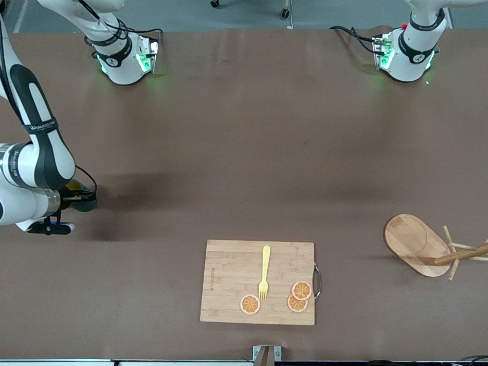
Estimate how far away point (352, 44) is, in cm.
134.5
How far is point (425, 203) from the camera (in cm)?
111.0
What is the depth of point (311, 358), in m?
0.955
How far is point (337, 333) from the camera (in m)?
0.978
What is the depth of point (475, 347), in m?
0.956
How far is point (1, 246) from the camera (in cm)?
108.2
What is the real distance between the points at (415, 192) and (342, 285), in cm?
39.3
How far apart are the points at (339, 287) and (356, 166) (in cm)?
40.1
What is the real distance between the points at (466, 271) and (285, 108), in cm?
78.3
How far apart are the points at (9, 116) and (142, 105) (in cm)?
48.5
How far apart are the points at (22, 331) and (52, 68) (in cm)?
94.8
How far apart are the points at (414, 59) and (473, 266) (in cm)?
69.7
